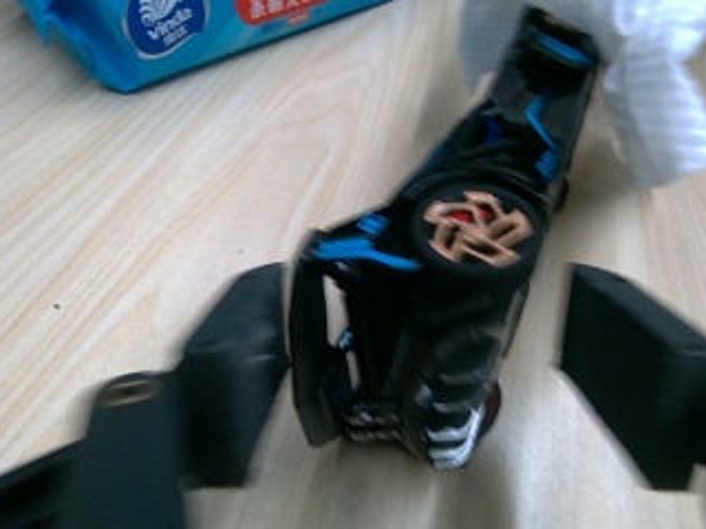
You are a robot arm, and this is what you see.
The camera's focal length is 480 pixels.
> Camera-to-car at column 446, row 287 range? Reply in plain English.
The camera is 2.8 in from the car at column 446, row 287.
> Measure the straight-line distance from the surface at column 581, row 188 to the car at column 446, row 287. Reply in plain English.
Around 5.5 in, point to point.
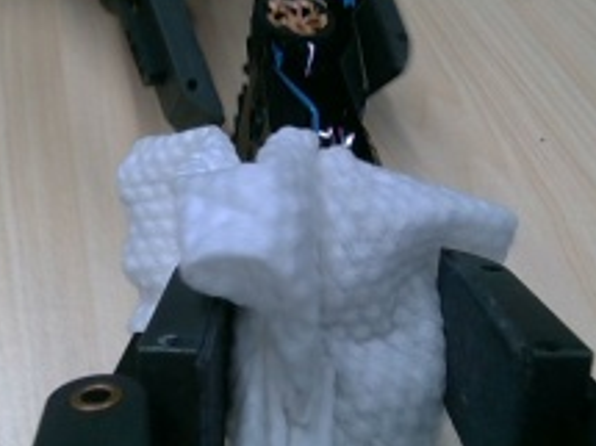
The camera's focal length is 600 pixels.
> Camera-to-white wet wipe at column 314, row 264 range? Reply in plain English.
The camera is 3.3 in from the white wet wipe at column 314, row 264.
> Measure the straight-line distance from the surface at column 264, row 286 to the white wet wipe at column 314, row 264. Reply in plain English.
Around 0.3 in, point to point.
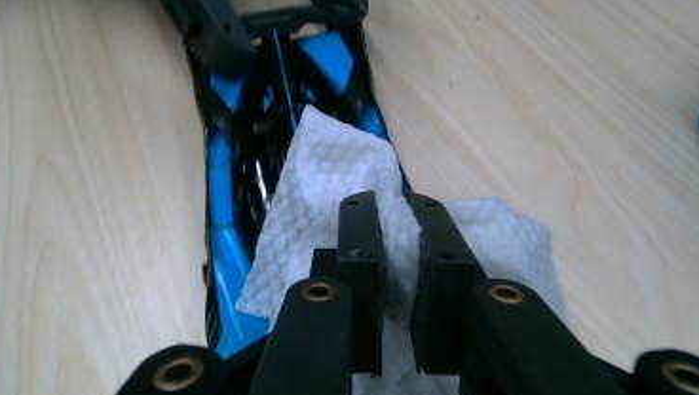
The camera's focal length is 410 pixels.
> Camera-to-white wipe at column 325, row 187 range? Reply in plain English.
The camera is 3.7 in from the white wipe at column 325, row 187.
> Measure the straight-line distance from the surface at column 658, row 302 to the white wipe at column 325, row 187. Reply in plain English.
Around 4.7 in, point to point.
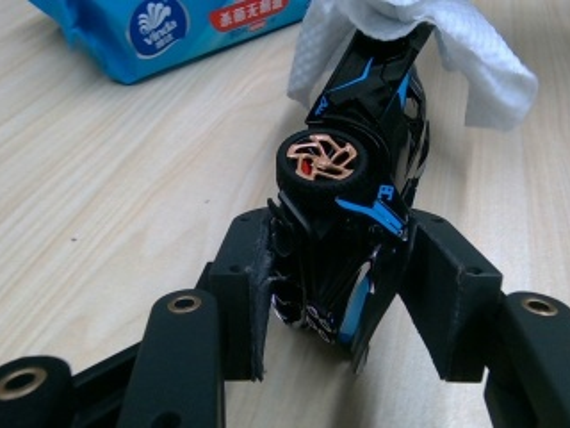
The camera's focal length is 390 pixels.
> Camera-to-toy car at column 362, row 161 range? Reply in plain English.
The camera is 3.2 in from the toy car at column 362, row 161.
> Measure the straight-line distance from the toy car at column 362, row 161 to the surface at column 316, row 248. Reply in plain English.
Around 0.8 in, point to point.
